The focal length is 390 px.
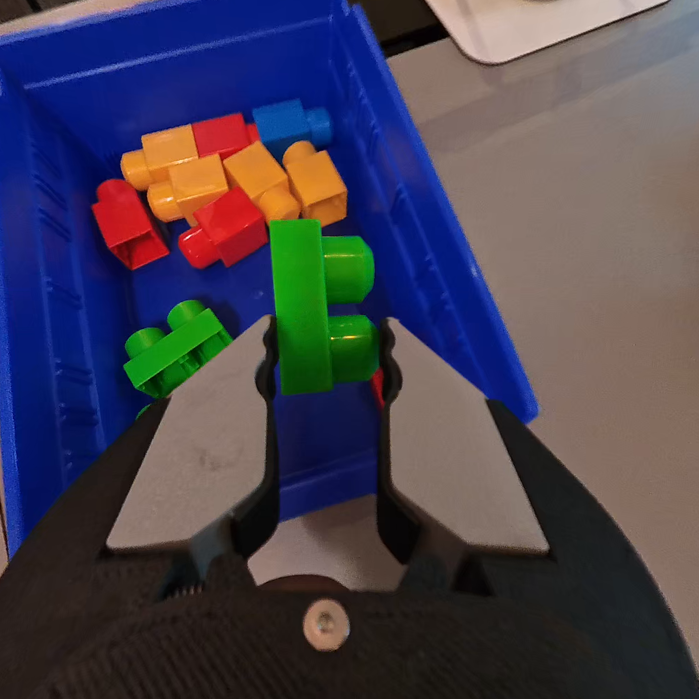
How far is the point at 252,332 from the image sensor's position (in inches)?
4.64

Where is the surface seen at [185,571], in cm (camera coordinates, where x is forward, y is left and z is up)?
(6.1, 2.7, -3.6)

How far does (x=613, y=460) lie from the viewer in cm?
26.0

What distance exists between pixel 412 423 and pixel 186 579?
53 mm

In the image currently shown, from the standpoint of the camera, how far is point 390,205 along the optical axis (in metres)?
0.241

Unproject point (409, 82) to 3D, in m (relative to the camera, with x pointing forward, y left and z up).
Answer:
(0.344, -0.051, 0.233)

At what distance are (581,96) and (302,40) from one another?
246mm

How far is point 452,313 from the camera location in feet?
0.659

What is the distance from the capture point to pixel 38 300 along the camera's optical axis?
189 mm

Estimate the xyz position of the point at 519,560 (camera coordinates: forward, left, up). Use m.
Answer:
(0.062, -0.027, -0.034)

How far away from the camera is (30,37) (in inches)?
8.35

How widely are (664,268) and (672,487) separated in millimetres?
158

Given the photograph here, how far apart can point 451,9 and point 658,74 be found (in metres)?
0.191

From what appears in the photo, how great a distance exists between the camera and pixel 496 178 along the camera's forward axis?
1.047 feet

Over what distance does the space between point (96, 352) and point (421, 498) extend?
8.67 inches

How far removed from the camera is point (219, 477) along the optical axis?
0.072 metres

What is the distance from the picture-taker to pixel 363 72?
0.233 metres

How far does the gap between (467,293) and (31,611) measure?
0.590 feet
